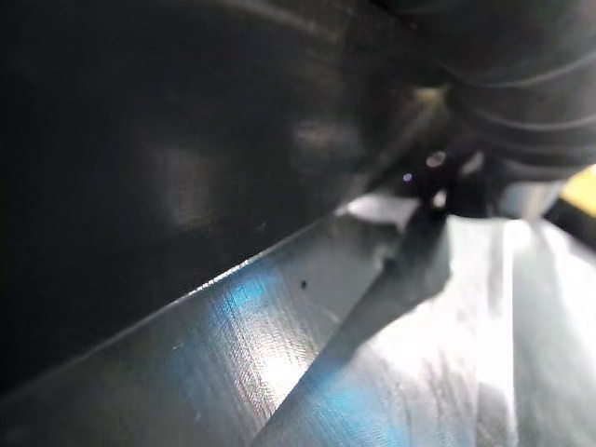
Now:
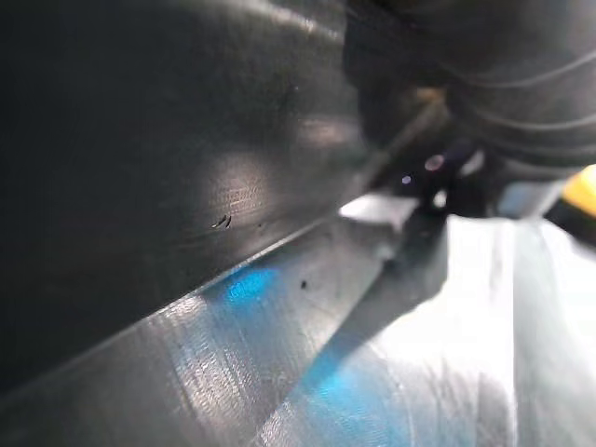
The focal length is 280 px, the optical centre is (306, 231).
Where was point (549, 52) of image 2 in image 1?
on the gripper
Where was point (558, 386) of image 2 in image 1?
moved
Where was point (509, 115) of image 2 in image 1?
on the gripper
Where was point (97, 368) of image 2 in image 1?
on the gripper
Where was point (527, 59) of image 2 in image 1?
on the gripper
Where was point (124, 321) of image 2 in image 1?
on the gripper
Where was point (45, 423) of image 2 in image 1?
on the gripper
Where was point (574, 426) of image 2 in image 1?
moved
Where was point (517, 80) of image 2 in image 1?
on the gripper
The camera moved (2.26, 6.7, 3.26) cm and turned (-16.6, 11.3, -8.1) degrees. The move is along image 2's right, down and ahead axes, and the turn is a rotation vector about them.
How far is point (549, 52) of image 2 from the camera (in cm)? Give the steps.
In image 1: it moves with the camera, so can't triangulate
Estimated depth ≈ 4.6 cm
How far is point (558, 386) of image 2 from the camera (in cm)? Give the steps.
In image 1: it moved, so can't triangulate
Estimated depth ≈ 8.7 cm
